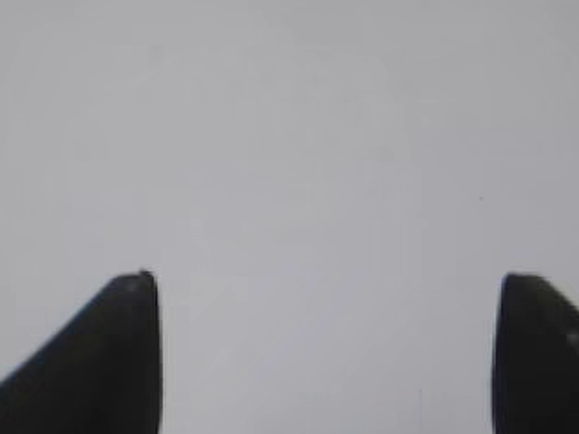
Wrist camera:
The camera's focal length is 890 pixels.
In this image, the depth of the surface at [0, 315] is roughly 36.4 cm.
From the lens, the surface at [377, 386] is about 35.3 cm away.
Looking at the surface at [503, 56] and the surface at [279, 290], the camera sits closer to the surface at [279, 290].
Between the surface at [279, 290] and the surface at [145, 358], the distance is 25.8 cm.
The distance between the lens and the surface at [216, 150] is 40.2 cm.
The estimated distance from the surface at [0, 315] to the surface at [216, 150] is 11.2 cm.
